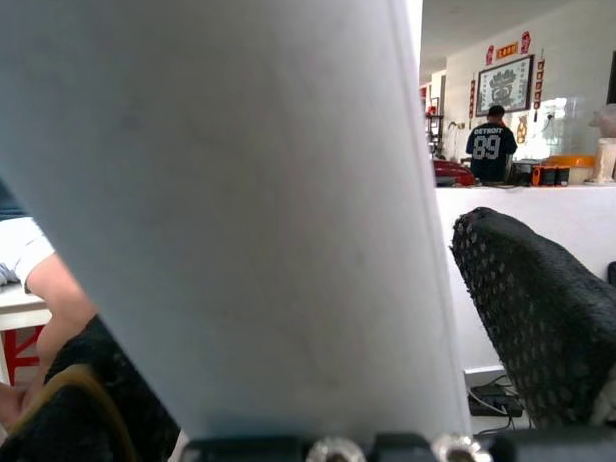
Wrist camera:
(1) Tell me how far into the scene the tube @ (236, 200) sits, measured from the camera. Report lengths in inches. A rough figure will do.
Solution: 2 in.
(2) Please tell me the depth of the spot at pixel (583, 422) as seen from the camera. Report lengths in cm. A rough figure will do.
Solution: The depth is 6 cm.
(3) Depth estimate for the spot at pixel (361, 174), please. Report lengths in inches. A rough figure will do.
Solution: Maybe 2 in.
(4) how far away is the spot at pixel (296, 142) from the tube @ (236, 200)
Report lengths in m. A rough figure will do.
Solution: Looks like 0.01 m.
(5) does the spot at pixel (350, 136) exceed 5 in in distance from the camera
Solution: No
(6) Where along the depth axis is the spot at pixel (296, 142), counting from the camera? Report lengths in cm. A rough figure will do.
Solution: Depth: 5 cm.
